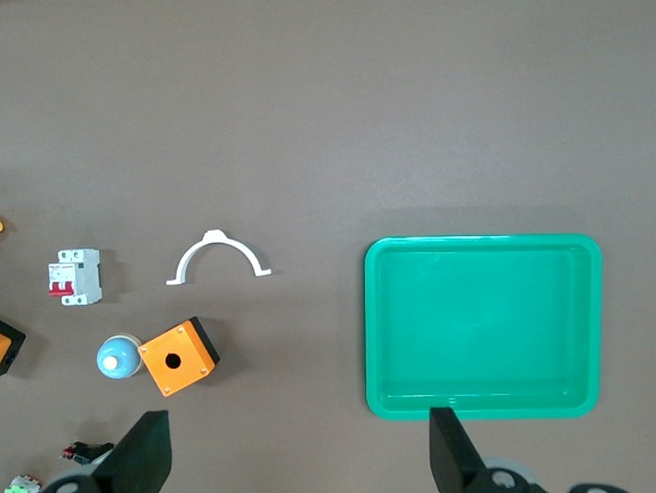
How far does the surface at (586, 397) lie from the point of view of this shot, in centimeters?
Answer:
61.6
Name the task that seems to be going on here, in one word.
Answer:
Sorting
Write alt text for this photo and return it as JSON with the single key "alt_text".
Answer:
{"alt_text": "Overhead view of a grey surface with an empty green tray on the right, assorted small parts on the left, and dark gripper fingers at the bottom edge."}
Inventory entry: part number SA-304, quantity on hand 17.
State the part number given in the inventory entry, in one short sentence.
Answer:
The part number is SA-304.
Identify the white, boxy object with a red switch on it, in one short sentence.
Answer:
It is a circuit breaker.
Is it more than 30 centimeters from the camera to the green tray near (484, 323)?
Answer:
Yes
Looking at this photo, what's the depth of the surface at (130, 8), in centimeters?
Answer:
63.1
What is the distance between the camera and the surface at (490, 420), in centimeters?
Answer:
64.6
